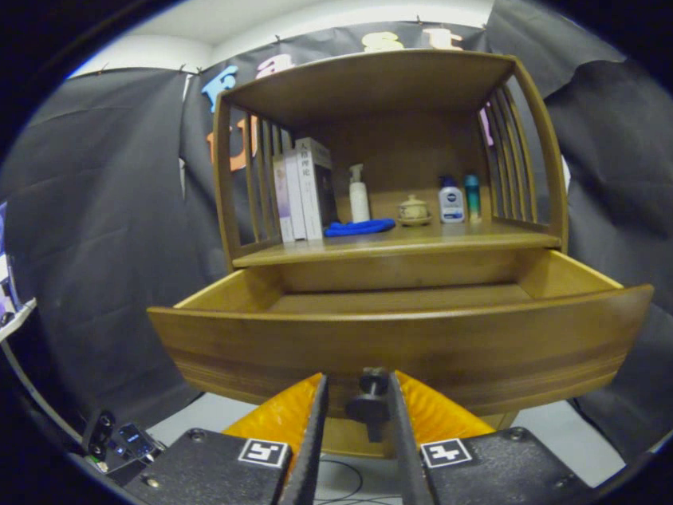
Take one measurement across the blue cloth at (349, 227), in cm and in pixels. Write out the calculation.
Physical span ≈ 16.1 cm
Endpoints: (325, 230), (395, 224)
Apparent span = √((395 − 325)² + (230 − 224)²) = 70 px
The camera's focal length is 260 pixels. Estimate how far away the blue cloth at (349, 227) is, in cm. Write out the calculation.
Depth = focal length × physical span / apparent span = 260 × 16.1 / 70 = 59.8 cm
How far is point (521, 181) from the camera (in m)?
0.417
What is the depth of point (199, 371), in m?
0.218
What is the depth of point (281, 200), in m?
0.549
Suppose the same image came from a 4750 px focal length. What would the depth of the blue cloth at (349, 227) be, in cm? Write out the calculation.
Depth = focal length × physical span / apparent span = 4750 × 16.1 / 70 = 1092.5 cm
